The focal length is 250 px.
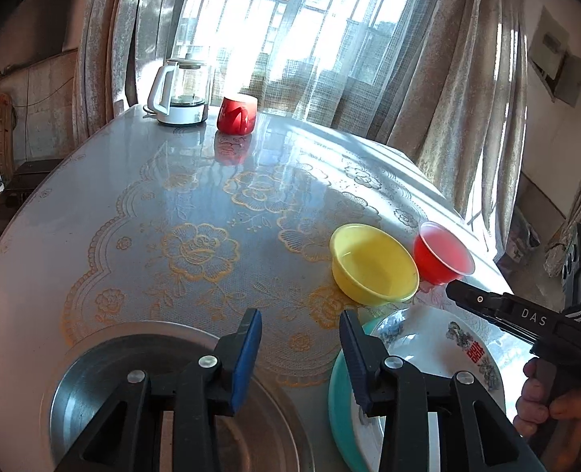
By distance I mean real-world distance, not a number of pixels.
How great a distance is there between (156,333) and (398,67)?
3.972ft

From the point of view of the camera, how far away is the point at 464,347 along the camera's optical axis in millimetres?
196

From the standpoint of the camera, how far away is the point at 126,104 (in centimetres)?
71.1

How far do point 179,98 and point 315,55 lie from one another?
63.2cm

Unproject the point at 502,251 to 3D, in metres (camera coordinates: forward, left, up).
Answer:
(1.151, -1.363, -0.073)

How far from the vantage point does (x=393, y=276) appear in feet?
0.956

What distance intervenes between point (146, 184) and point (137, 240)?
0.119m

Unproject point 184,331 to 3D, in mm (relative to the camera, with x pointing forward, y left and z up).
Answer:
(141, 69, -61)

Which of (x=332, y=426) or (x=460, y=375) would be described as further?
(x=332, y=426)

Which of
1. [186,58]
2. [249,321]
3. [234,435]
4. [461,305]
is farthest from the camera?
[186,58]

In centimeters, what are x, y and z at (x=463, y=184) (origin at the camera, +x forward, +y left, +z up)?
(85.9, -74.6, 23.7)

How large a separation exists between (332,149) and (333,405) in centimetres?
58.3

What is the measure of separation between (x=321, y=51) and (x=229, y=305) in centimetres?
102.0

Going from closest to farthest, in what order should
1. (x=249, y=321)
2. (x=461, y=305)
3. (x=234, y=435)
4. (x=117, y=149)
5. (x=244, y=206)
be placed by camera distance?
(x=249, y=321) → (x=234, y=435) → (x=461, y=305) → (x=244, y=206) → (x=117, y=149)

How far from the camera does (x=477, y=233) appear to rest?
1050 mm

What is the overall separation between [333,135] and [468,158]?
61.6 cm

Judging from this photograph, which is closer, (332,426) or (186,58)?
(332,426)

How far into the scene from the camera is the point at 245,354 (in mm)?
83

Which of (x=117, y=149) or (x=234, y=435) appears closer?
(x=234, y=435)

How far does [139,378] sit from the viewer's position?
2.44 inches

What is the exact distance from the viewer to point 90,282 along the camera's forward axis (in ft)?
0.615

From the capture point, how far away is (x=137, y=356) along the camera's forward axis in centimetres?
12.7

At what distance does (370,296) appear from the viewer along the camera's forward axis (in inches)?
9.10
